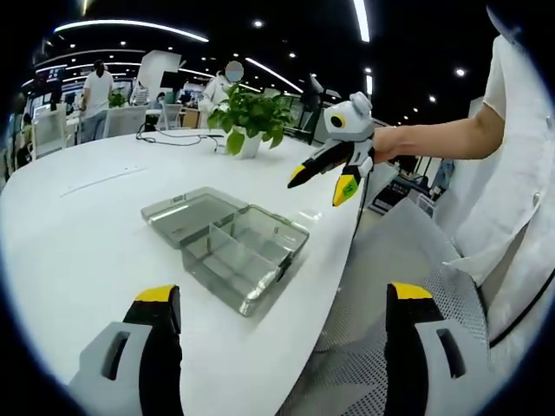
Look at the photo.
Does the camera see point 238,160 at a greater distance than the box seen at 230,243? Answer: Yep
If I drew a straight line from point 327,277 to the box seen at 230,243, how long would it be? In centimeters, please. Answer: 16.2 centimeters
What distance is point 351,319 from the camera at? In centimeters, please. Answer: 20.1 centimeters
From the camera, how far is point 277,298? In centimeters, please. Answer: 21.6 centimeters
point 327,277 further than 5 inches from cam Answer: Yep
